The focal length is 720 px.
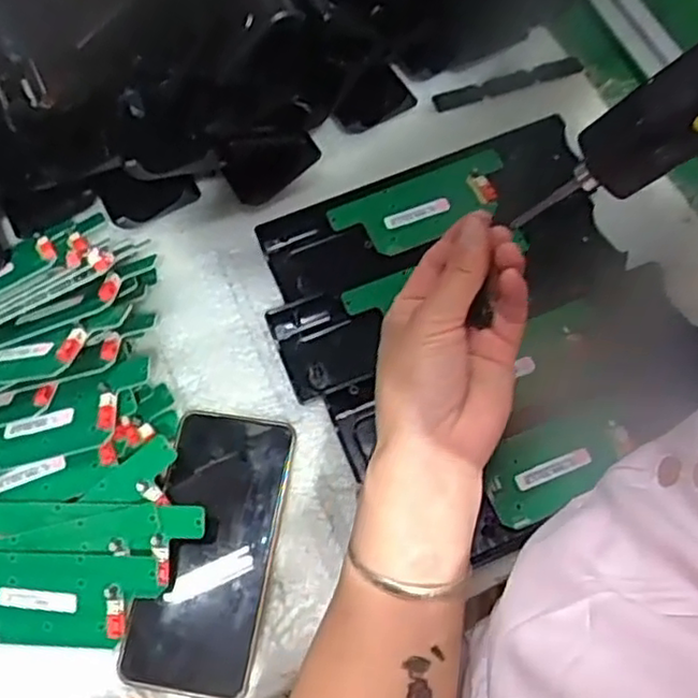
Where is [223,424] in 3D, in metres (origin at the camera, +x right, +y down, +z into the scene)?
(-0.082, 0.050, 0.471)

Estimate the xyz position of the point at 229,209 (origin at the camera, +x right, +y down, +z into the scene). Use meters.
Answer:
(-0.091, -0.105, 0.545)

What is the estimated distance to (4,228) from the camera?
21.65 inches

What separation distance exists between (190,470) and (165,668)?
0.378 ft

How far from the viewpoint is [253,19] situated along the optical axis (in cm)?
43.5

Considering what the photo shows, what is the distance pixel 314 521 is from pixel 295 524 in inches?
0.46

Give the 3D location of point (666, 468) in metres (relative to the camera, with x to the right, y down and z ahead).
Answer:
(0.130, 0.049, 0.294)

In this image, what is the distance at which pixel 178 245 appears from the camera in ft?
1.774

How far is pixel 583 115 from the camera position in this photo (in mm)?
572

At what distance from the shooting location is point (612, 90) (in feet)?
1.930

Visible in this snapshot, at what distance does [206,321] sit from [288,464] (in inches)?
4.83

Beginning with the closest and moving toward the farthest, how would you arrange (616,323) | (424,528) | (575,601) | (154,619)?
1. (575,601)
2. (424,528)
3. (154,619)
4. (616,323)

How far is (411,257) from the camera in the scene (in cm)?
51.0

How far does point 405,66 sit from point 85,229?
28.3cm

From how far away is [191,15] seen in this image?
440 millimetres

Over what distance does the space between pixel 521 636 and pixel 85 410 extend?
0.958 feet

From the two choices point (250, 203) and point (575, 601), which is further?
point (250, 203)

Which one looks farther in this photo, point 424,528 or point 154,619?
point 154,619

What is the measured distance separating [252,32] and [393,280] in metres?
0.182

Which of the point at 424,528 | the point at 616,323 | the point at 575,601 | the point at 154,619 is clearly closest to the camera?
the point at 575,601

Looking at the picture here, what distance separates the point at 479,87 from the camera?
23.15 inches

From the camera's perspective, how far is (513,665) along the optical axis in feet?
0.854

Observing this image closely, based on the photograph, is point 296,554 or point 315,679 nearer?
point 315,679
